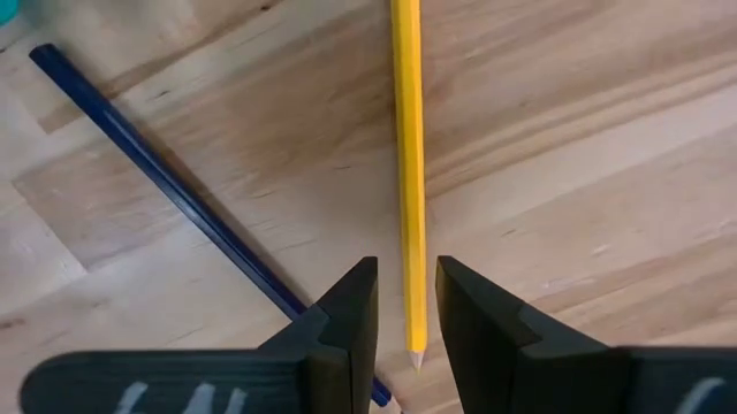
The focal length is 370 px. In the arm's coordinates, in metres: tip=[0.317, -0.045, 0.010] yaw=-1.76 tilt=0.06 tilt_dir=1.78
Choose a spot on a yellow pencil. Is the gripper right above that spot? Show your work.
Yellow pencil: pixel (405, 173)
Where the gripper would land: (409, 244)
Gap right in the image ≈ -0.002 m
Gap up in the image ≈ 0.025 m
Image right, in the arm's axes = (cos(yaw), sin(yaw)) = (cos(-1.76), sin(-1.76)) = (-0.188, -0.982)
Image up, in the arm's axes = (-sin(yaw), cos(yaw)) = (0.982, -0.188)
Move = gap right × image right + gap up × image up = -0.002 × (-0.188, -0.982) + 0.025 × (0.982, -0.188) = (0.025, -0.003) m
Target = tip + move = (0.317, -0.045) + (0.025, -0.003) = (0.342, -0.048) m
Distance to move = √(0.025² + (-0.003)²) = 0.025 m
Lined up (within 0.02 m)? 0.025 ≥ 0.02, so no
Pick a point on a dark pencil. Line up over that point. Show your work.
Dark pencil: pixel (174, 190)
Where the gripper would land: (409, 244)
Gap right in the image ≈ -0.075 m
Gap up in the image ≈ 0.019 m
Image right, in the arm's axes = (cos(yaw), sin(yaw)) = (cos(-1.76), sin(-1.76)) = (-0.188, -0.982)
Image up, in the arm's axes = (-sin(yaw), cos(yaw)) = (0.982, -0.188)
Move = gap right × image right + gap up × image up = -0.075 × (-0.188, -0.982) + 0.019 × (0.982, -0.188) = (0.033, 0.070) m
Target = tip + move = (0.317, -0.045) + (0.033, 0.070) = (0.350, 0.025) m
Distance to move = √(0.033² + 0.070²) = 0.077 m
Lined up before the move (within 0.02 m)? 0.077 ≥ 0.02, so no
